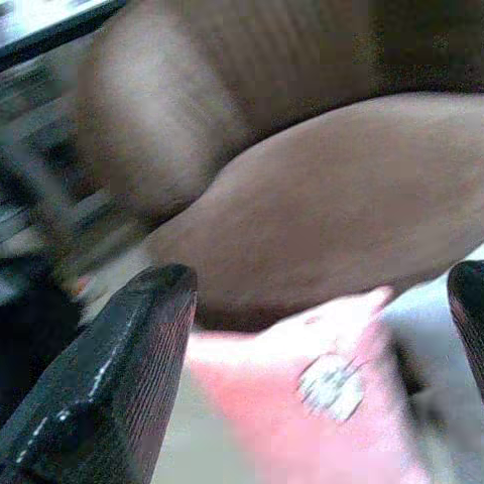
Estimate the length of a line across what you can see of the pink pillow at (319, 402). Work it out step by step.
True size ≈ 22.1 cm
Edge pixels: (229, 421), (400, 386)
Size in the image = sqrt((400 - 229)^2 + (421 - 386)^2) = 175 px
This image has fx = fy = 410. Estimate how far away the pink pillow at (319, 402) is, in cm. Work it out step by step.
Distance from the camera = focal length * true size / size in the image = 410 * 22.1 / 175 = 51.8 cm
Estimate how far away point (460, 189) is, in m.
0.54
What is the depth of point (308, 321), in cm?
49.5
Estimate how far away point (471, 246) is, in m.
0.50
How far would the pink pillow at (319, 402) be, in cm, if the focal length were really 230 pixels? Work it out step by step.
Distance from the camera = focal length * true size / size in the image = 230 * 22.1 / 175 = 29.0 cm
